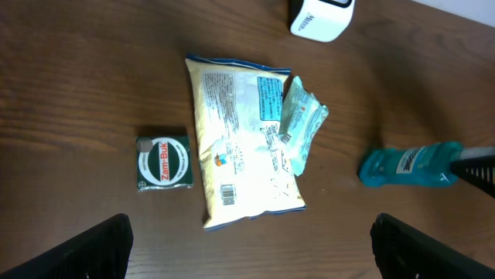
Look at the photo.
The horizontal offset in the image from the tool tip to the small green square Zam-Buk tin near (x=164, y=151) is ten centimetres left.
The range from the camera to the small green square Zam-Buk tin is twenty-nine centimetres.
